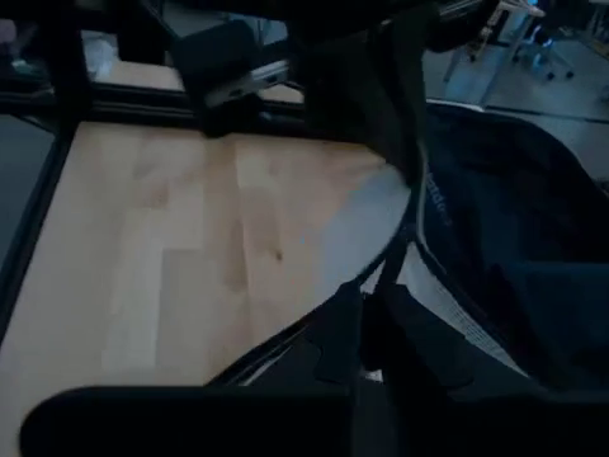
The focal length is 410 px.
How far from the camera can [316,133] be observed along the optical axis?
0.641 m

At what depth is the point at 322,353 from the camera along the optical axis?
0.067 m

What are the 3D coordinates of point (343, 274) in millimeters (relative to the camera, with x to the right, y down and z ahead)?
(45, 53, 468)

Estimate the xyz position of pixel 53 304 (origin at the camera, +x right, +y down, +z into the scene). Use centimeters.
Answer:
(-22.4, 6.8, 38.0)

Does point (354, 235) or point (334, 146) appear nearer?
point (354, 235)

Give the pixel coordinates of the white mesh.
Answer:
(362, 229)

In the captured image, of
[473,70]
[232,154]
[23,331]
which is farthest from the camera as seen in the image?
[473,70]

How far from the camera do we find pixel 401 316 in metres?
0.081

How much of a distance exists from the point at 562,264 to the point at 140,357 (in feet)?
1.355

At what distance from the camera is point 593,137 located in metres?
3.021

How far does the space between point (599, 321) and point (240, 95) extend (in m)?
0.381

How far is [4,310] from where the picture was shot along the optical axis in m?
0.367

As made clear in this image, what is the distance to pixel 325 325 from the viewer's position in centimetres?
7.8

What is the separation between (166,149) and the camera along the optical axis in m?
0.560

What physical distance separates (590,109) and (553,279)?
392.9 centimetres

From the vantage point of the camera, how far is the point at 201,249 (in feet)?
1.489

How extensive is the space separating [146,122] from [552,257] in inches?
23.24
